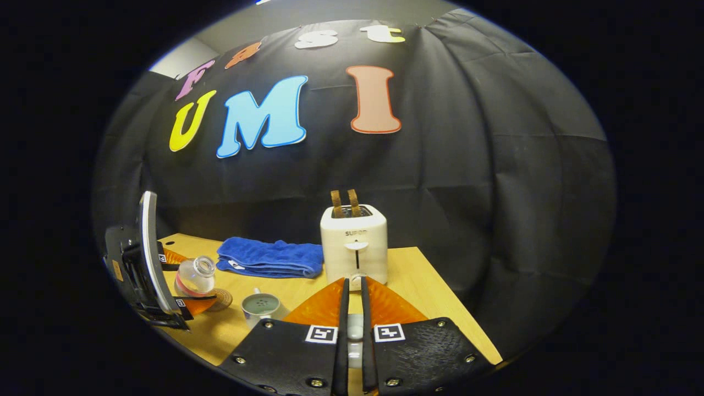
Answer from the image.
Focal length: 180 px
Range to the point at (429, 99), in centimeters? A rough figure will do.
47cm
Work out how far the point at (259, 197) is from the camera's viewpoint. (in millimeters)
507mm
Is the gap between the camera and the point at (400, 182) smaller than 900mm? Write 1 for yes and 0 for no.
1
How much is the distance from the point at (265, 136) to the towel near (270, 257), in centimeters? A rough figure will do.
41cm
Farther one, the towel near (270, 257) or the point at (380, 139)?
the point at (380, 139)
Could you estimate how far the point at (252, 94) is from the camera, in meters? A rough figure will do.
0.46m
